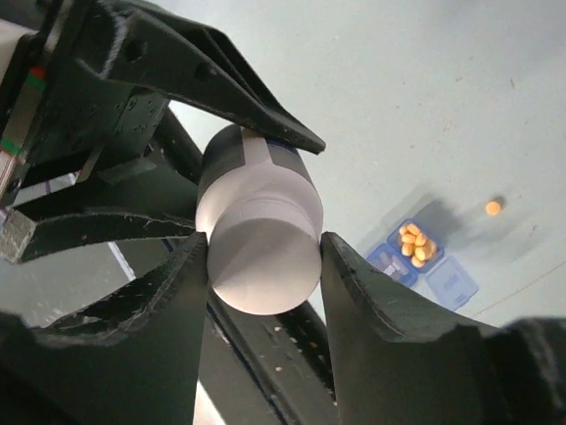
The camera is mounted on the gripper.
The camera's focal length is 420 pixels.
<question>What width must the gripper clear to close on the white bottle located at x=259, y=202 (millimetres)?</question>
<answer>~48 mm</answer>
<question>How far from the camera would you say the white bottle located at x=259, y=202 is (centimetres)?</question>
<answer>~14.0 cm</answer>
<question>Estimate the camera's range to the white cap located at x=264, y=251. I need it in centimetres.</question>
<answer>~13.6 cm</answer>
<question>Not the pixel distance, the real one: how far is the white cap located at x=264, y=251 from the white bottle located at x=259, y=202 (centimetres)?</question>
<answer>~1.6 cm</answer>
